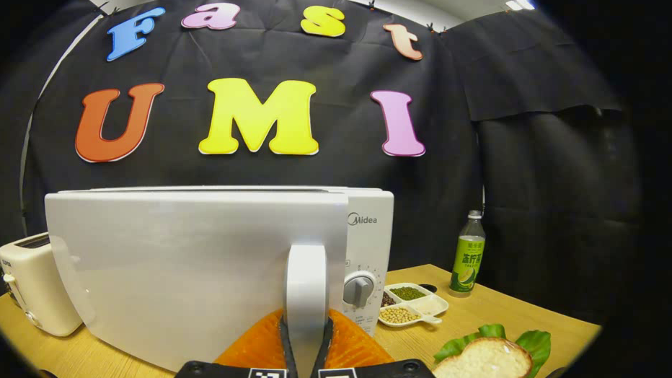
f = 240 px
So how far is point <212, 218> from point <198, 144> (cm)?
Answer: 52.9
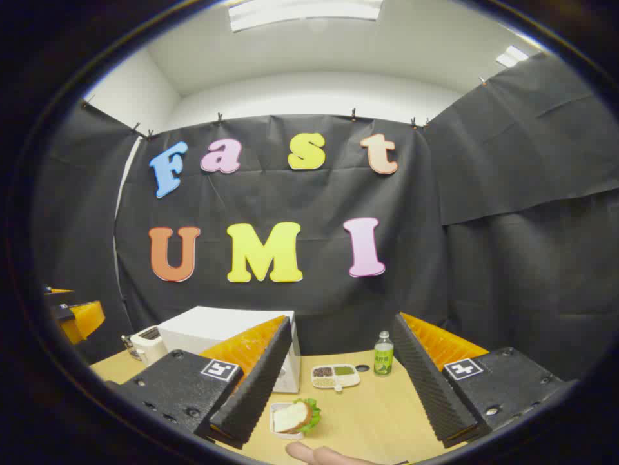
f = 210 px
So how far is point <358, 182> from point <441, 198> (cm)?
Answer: 44.4
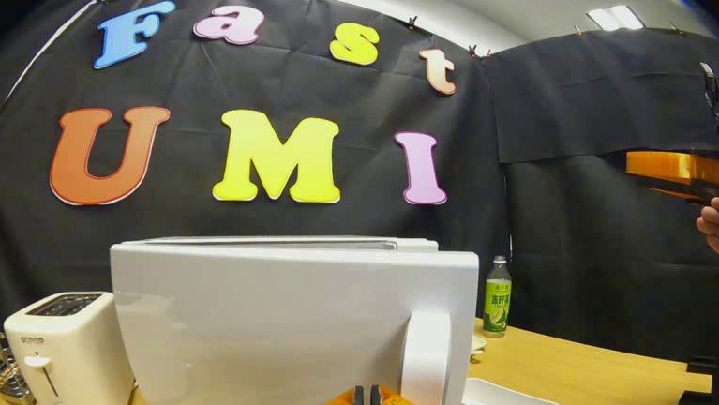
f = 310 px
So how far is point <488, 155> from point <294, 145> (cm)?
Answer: 75.9
